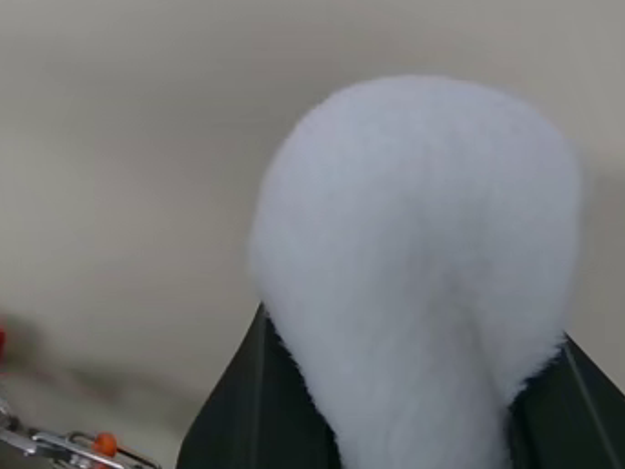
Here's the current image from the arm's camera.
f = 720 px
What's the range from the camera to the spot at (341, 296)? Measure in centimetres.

6.3 centimetres

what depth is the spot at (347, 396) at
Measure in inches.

2.5 inches

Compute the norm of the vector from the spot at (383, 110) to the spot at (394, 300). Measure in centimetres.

1.8 centimetres

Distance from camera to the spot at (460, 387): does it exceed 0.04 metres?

yes

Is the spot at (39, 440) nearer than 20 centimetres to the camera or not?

yes

